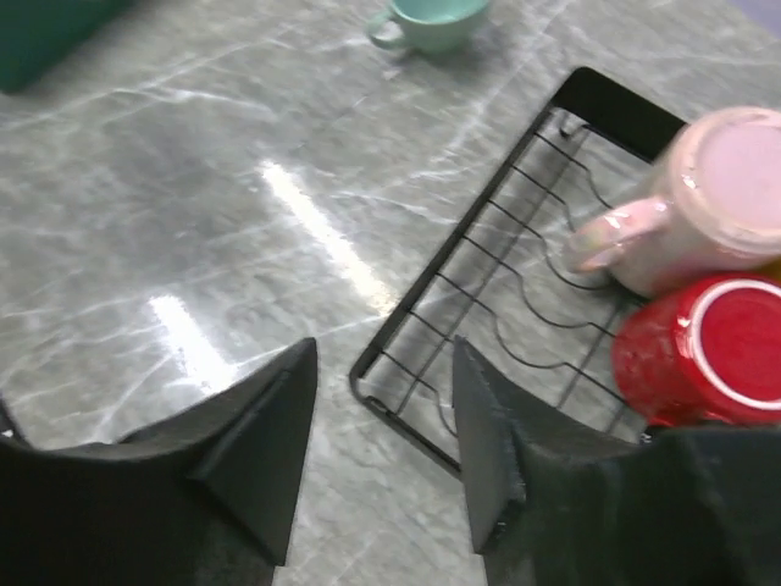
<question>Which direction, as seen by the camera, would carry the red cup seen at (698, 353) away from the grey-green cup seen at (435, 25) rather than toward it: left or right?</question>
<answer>right</answer>
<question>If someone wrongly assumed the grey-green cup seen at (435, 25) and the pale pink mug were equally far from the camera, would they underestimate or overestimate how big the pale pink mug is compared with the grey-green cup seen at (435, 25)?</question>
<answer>overestimate</answer>
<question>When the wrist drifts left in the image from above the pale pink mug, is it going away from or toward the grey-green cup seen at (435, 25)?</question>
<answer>toward</answer>
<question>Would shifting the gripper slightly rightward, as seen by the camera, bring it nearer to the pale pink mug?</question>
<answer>yes</answer>
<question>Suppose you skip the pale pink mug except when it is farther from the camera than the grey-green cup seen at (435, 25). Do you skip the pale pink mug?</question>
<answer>yes</answer>
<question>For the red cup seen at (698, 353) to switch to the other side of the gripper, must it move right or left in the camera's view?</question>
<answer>left</answer>
